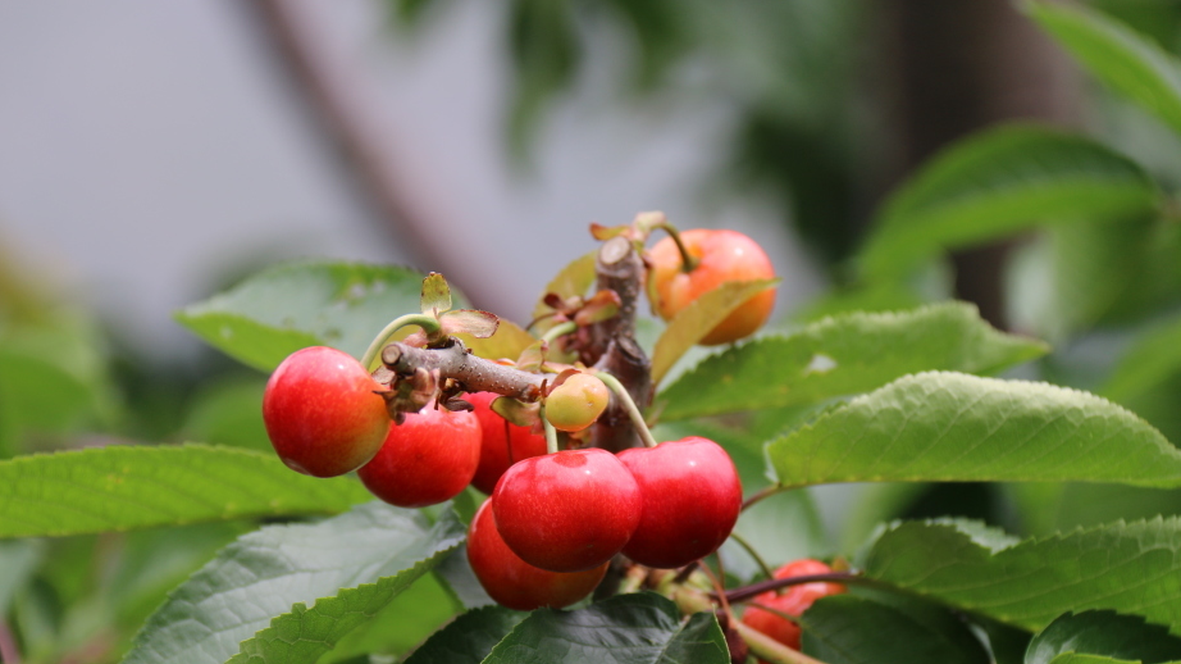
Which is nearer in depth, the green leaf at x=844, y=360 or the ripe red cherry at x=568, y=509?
The ripe red cherry.
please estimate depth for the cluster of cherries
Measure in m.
Around 0.200 m.
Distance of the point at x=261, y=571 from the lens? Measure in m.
Around 0.245 m.
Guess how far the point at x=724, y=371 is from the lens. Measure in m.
Around 0.267 m.
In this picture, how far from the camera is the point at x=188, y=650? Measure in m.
Around 0.238 m.
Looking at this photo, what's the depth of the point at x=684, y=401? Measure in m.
Around 0.270 m.
